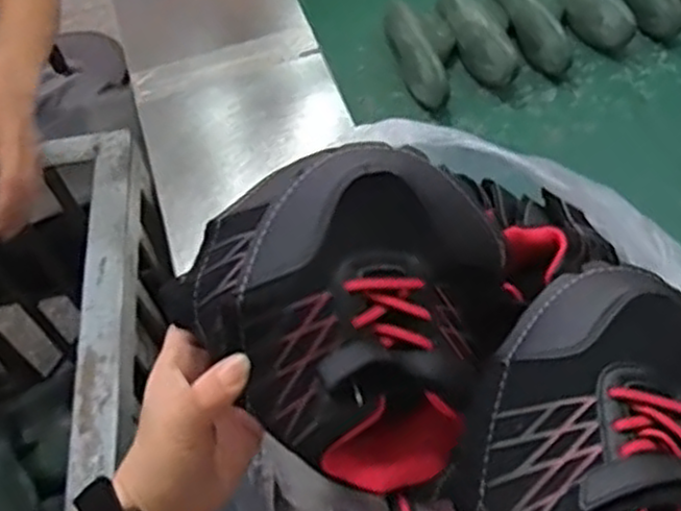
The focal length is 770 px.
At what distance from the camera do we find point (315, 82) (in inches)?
38.18

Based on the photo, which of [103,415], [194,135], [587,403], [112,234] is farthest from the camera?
[194,135]

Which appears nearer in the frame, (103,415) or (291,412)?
(291,412)

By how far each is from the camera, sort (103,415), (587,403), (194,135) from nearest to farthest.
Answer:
(587,403), (103,415), (194,135)

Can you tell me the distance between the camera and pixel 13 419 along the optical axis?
3.769 feet

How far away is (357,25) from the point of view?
1.058 m

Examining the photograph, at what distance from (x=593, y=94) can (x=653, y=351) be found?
0.637m

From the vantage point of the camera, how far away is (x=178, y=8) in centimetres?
110.6

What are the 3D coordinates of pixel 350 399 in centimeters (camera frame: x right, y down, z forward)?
(0.6, 6.7, 37.4)

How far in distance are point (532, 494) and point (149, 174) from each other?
65.2cm

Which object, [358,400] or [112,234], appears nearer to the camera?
[358,400]

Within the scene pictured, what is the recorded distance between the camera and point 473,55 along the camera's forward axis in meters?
0.942

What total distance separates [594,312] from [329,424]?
0.146 m

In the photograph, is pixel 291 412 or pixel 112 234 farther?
pixel 112 234

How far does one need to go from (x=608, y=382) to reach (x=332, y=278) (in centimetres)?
14.2

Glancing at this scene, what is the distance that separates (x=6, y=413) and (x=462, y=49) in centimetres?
82.6

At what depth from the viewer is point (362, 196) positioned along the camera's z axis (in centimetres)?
39.2

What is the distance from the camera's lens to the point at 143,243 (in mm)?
781

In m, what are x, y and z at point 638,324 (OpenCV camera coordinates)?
(0.151, 0.034, 0.387)

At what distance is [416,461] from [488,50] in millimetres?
654

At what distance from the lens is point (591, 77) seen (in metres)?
0.961

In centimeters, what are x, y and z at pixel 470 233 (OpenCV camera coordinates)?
(6.8, -1.2, 39.9)

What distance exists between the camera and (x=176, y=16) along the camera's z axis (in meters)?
1.096
